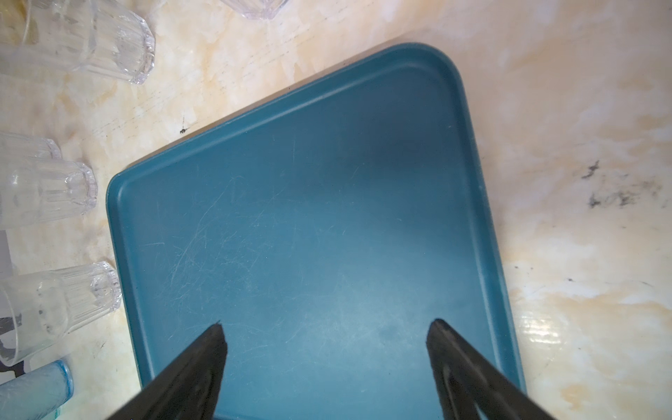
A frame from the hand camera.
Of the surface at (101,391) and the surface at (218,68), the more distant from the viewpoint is the surface at (101,391).
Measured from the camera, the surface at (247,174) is 21 centimetres away.
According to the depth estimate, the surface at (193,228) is 24 centimetres from the camera.
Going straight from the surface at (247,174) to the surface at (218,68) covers 10 centimetres.
